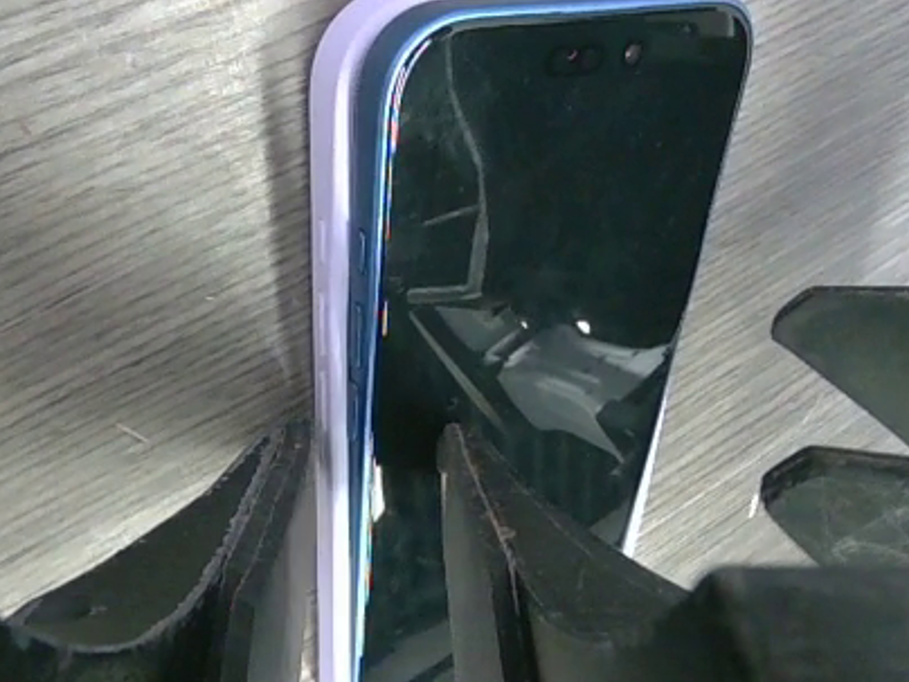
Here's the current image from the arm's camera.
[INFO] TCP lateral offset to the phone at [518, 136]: right by 2.1 centimeters
